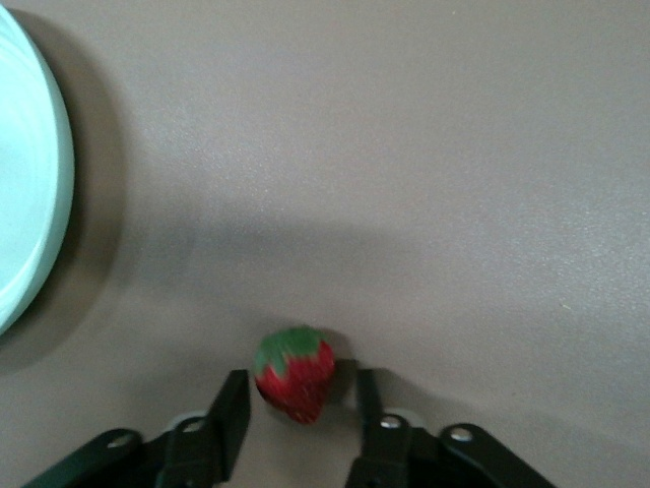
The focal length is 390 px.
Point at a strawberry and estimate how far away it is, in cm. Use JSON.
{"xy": [295, 374], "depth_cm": 14.3}
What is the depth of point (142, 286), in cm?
18.3
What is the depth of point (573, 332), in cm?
14.5
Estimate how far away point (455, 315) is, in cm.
15.4
